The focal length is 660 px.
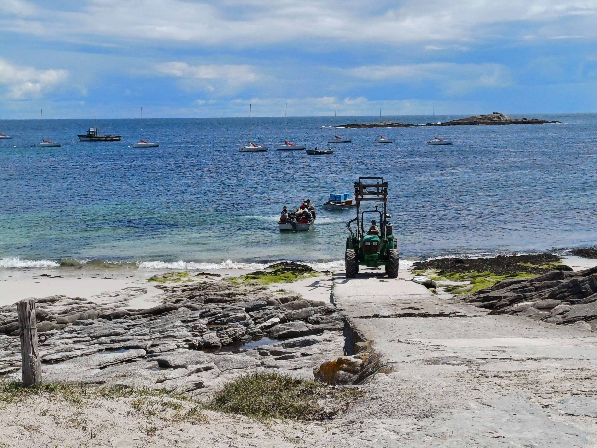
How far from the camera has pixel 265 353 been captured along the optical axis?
14072 millimetres

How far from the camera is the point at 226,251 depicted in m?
29.6

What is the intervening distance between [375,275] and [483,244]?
1051cm

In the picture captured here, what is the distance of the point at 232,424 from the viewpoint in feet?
27.6

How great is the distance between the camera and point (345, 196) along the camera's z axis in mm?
40460

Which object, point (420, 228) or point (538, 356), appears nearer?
point (538, 356)

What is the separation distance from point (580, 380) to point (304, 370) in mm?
5098

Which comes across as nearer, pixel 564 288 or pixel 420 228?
pixel 564 288

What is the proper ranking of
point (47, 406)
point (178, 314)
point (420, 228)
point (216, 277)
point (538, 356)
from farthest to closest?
point (420, 228), point (216, 277), point (178, 314), point (538, 356), point (47, 406)

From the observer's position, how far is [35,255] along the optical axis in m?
29.3

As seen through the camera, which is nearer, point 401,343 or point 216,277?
point 401,343

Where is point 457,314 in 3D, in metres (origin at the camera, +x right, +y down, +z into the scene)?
(3.53, 2.01, 14.79)

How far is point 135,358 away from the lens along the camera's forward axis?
1371cm

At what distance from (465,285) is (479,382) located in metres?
11.7

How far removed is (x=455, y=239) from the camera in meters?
31.1

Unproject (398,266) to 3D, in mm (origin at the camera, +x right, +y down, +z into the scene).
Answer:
(3181, 1350, 21245)

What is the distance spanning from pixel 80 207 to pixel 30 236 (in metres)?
10.1

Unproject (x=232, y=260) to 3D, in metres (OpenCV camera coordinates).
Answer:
(-2.79, 1.53, 27.85)

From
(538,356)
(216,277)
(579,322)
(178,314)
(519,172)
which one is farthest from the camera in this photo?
(519,172)

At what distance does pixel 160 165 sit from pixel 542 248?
57.9m

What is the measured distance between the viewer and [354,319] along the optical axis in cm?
1453

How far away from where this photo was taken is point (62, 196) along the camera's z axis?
4929 cm

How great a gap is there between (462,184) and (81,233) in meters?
31.4
